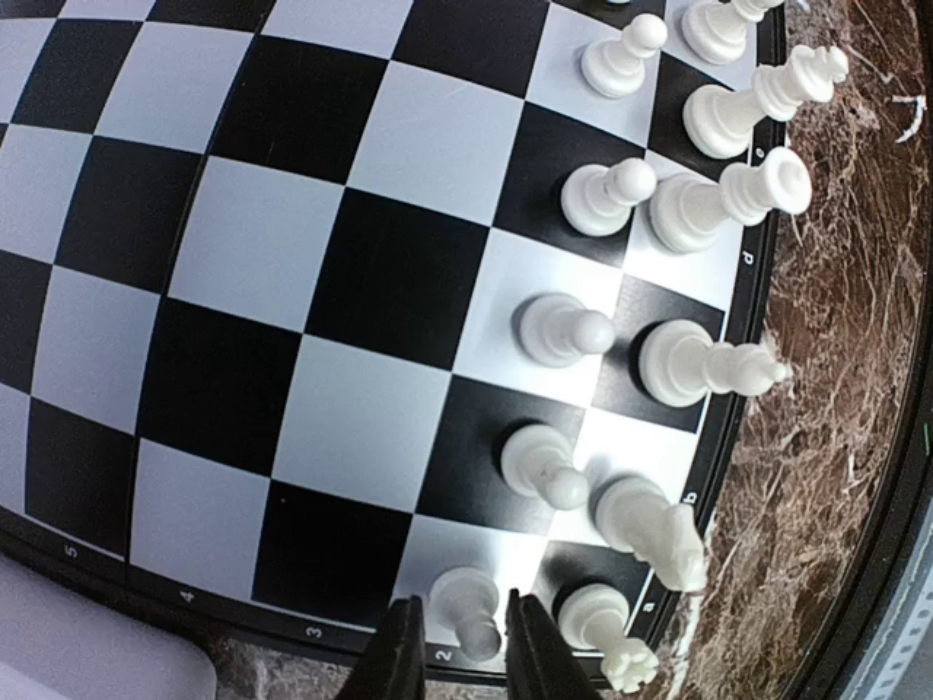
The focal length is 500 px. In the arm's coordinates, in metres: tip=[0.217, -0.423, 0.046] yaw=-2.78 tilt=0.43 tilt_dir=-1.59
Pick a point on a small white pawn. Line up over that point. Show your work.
Small white pawn: pixel (601, 196)
Spot straight below the gripper: (466, 617)
Error right in the picture ~ 0.030 m
Error up in the picture ~ 0.086 m
Picture right, in the arm's axes = (cos(yaw), sin(yaw)) = (cos(-2.78), sin(-2.78)) = (-0.935, -0.354)
Picture up, in the arm's axes = (-sin(yaw), cos(yaw)) = (0.354, -0.935)
Move = error right * picture right + error up * picture up = 0.030 * (-0.935, -0.354) + 0.086 * (0.354, -0.935) = (0.002, -0.091) m
Target = tip + move = (0.217, -0.423) + (0.002, -0.091) = (0.219, -0.514) m
Distance to move = sqrt(0.002**2 + (-0.091)**2) = 0.091 m
Already lined up (within 0.02 m)? 0.091 >= 0.02, so no
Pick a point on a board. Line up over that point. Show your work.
Board: pixel (283, 222)
Spot straight below the gripper: (466, 617)
Error right in the picture ~ -0.034 m
Error up in the picture ~ 0.081 m
Picture right, in the arm's axes = (cos(yaw), sin(yaw)) = (cos(-2.78), sin(-2.78)) = (-0.935, -0.354)
Picture up, in the arm's axes = (-sin(yaw), cos(yaw)) = (0.354, -0.935)
Move = error right * picture right + error up * picture up = -0.034 * (-0.935, -0.354) + 0.081 * (0.354, -0.935) = (0.060, -0.064) m
Target = tip + move = (0.217, -0.423) + (0.060, -0.064) = (0.277, -0.487) m
Distance to move = sqrt(0.060**2 + (-0.064)**2) = 0.088 m
Already lined up (within 0.02 m)? 0.088 >= 0.02, so no
